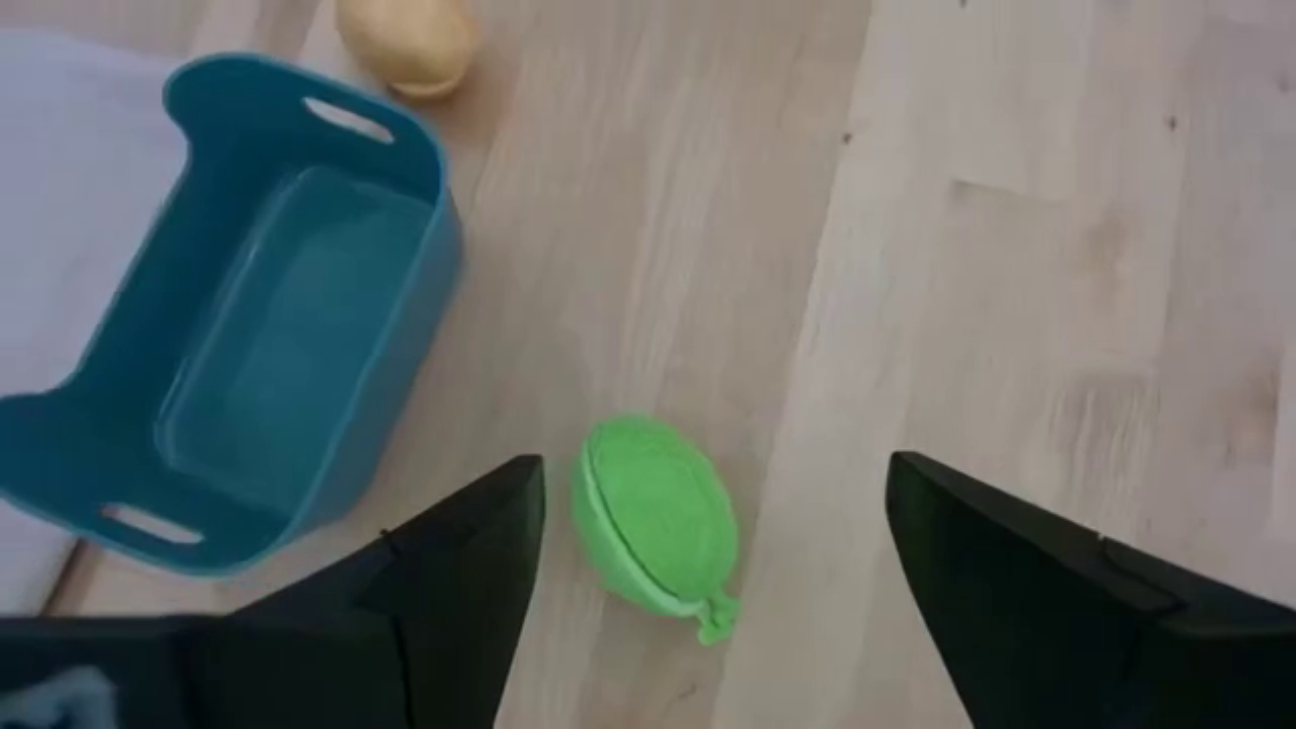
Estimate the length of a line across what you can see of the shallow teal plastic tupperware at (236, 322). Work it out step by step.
Physical size ~ 15.0 cm
Edges: (134, 554), (341, 85)
Size in the image = sqrt((341 - 134)**2 + (554 - 85)**2) = 513 px
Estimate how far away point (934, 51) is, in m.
0.275
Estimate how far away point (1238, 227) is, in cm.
26.2
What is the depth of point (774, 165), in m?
0.265
